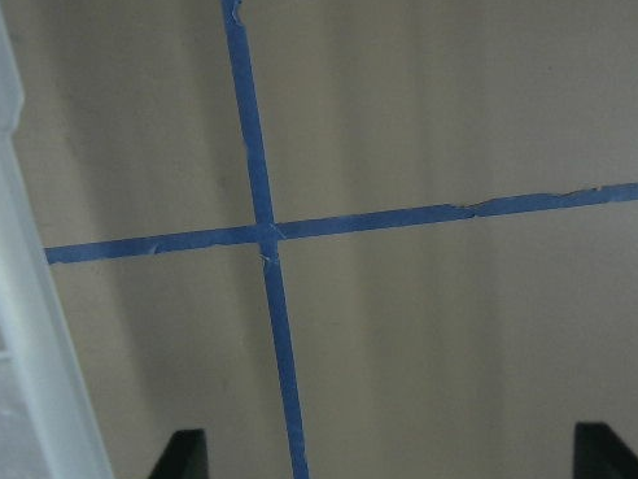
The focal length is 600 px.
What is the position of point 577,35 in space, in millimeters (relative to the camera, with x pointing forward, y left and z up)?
(301, -132, 104)

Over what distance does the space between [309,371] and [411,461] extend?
3.69 inches

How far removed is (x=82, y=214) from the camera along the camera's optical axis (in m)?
0.328

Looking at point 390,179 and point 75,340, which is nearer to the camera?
point 390,179

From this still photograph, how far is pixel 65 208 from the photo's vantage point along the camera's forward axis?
1.069ft

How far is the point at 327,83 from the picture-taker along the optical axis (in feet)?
1.005

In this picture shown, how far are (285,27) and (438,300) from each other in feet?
0.567

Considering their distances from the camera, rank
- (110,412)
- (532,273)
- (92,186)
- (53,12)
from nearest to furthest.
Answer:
(53,12), (92,186), (532,273), (110,412)

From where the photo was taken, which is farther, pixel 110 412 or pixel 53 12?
pixel 110 412

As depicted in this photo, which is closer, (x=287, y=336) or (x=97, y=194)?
(x=97, y=194)

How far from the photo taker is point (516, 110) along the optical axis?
313mm

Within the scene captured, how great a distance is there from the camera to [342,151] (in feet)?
1.045

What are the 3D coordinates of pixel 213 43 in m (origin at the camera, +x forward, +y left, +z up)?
(0.299, 0.052, 0.097)

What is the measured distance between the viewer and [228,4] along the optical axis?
293mm

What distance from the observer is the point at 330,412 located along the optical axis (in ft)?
1.227

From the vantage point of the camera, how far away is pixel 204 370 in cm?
36.2

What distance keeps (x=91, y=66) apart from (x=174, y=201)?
0.257 ft

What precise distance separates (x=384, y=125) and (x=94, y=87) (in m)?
0.148

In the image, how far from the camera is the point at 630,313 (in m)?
0.356

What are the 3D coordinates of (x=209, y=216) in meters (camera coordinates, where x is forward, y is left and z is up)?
(0.329, 0.059, 0.013)

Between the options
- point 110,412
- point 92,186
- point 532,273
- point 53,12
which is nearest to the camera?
point 53,12

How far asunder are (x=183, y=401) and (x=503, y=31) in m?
0.276

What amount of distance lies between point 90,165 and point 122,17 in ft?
0.253
